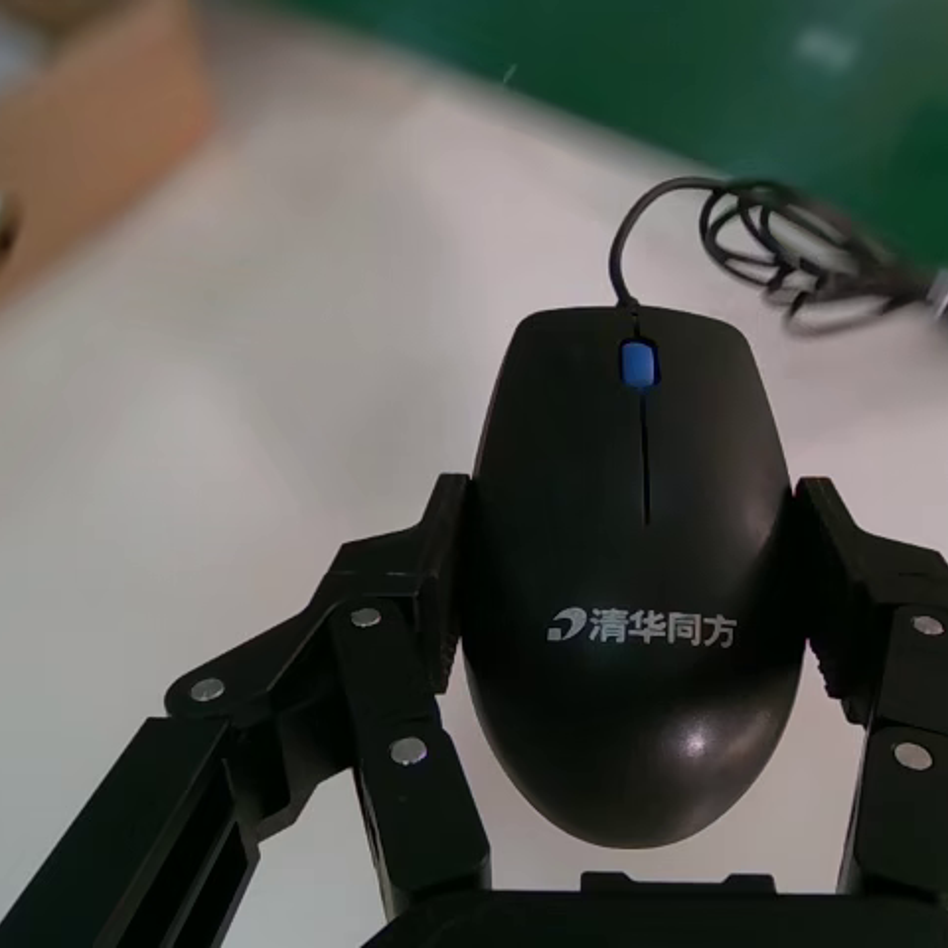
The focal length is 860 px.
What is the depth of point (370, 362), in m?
0.272
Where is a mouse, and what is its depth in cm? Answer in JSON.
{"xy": [632, 640], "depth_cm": 12.3}
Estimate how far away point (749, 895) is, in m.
0.070
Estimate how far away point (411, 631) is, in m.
0.118
